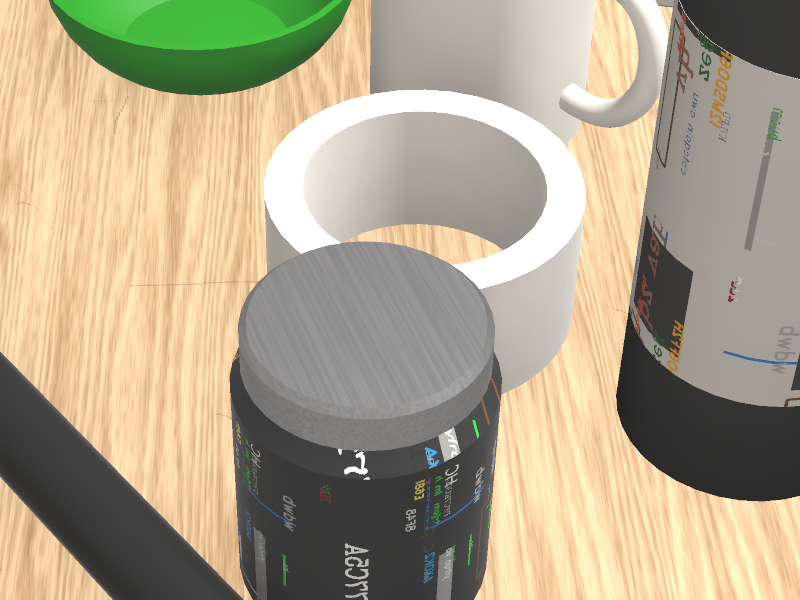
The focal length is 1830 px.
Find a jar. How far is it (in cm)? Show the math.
Pixel: (364, 427)
Edges: (232, 420), (498, 420)
Size in the image = 498 - 232 = 266 px
Physical size ~ 6.7 cm
Depth = focal length * physical size / size in the image = 1830 * 6.7 / 266 = 46.1 cm
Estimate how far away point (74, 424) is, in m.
0.554
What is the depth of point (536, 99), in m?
0.634
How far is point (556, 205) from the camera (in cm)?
56.1
